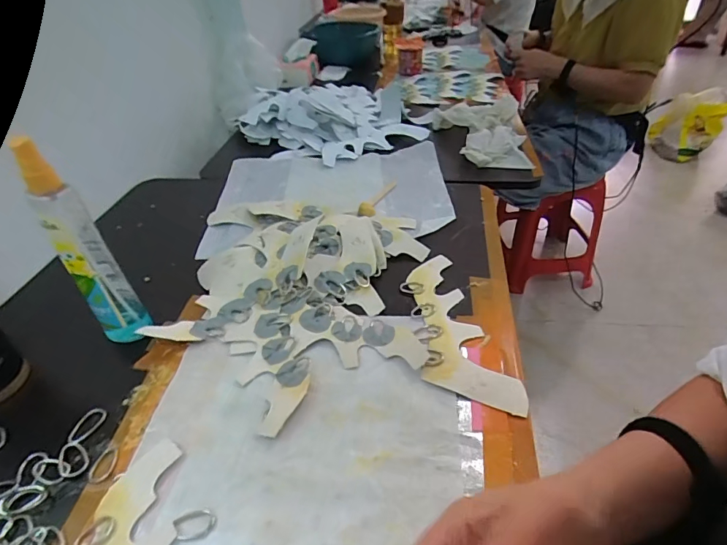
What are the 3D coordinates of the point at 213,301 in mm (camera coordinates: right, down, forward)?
(-170, 33, 514)

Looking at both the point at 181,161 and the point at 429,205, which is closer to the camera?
the point at 429,205

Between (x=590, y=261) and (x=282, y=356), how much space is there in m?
1.447

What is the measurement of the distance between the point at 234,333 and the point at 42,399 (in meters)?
0.247

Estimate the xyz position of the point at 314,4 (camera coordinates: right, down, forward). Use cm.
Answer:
(-22.3, -124.9, 205.5)

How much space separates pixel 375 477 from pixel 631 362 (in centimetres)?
130.7

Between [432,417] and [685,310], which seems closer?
[432,417]

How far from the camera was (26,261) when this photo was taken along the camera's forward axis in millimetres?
570

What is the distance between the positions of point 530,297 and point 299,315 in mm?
1289

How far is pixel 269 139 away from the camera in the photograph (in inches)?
34.49

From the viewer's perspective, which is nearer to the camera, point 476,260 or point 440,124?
point 476,260

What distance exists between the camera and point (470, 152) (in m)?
0.758

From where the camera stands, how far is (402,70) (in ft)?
4.042

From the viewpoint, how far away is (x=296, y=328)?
0.462m

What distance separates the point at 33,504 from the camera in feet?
1.173

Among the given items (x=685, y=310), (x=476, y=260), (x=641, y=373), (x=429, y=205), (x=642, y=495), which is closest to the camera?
(x=642, y=495)

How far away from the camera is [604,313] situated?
1494 millimetres

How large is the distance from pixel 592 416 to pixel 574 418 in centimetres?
4.9

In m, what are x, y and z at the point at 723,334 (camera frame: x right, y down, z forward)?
(1.228, 0.211, 1.399)

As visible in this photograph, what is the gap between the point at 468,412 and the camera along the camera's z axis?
0.385m

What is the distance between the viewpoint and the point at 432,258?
1.808 feet

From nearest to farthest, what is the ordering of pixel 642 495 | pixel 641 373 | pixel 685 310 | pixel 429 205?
pixel 642 495 < pixel 429 205 < pixel 641 373 < pixel 685 310

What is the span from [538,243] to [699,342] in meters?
0.712
